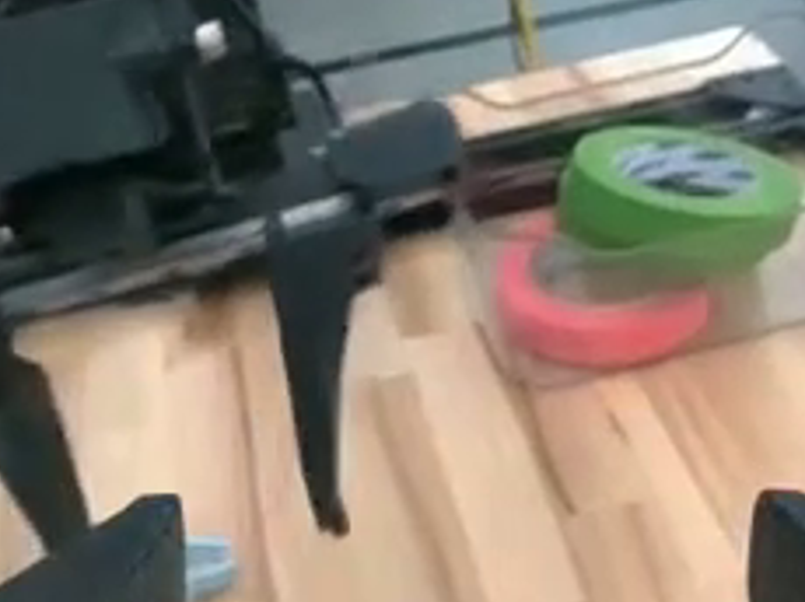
Not the length, the width: how wide is the green roll?
=> About 120 mm.
What distance is the green roll from the camera at?
=> About 583 mm.
